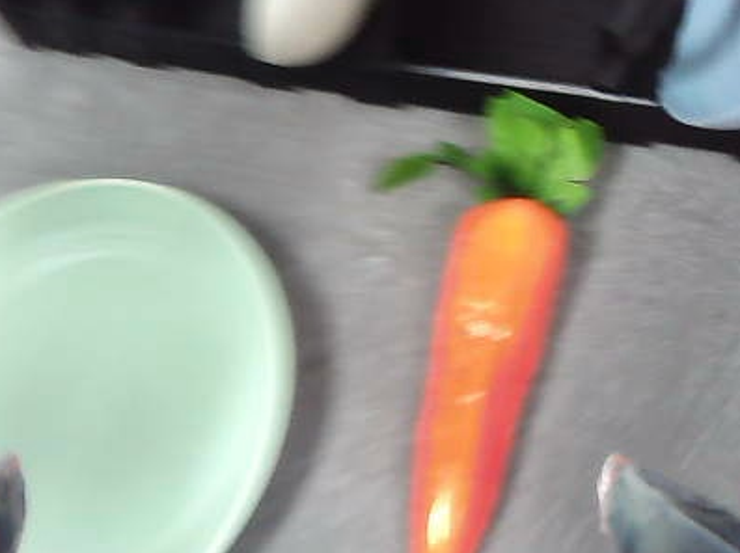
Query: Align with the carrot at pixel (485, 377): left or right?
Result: That's right.
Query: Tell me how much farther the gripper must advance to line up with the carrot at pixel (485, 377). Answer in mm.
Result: 138 mm ahead.
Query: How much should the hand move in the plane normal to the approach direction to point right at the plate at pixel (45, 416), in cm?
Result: The in-plane displacement from the gripper axis to the plate at pixel (45, 416) amounts to 11.4 cm left and 9.3 cm down.
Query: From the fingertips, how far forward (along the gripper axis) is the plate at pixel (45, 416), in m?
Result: Something like 0.197 m.
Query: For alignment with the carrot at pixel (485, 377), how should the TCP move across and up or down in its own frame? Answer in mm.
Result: The gripper should go 55 mm right and 47 mm down.
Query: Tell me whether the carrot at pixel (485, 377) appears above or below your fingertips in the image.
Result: The carrot at pixel (485, 377) appears above the fingertips in the image.
